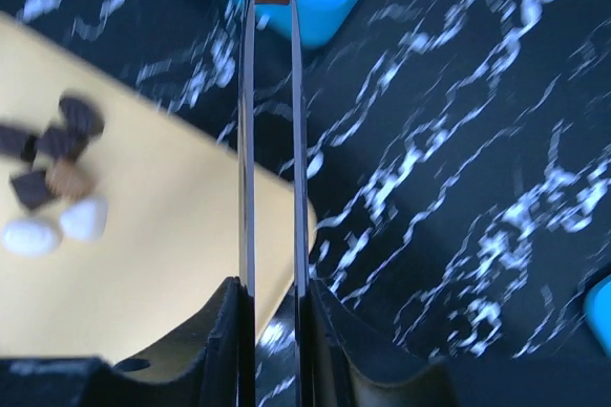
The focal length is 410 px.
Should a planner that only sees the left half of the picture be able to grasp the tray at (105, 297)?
yes
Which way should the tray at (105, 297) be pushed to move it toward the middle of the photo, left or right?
right
